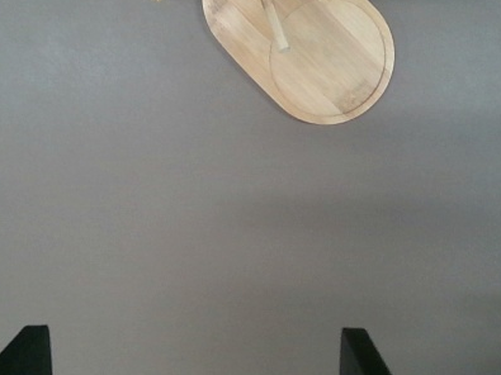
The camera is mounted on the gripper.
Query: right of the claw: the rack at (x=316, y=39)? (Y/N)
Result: Y
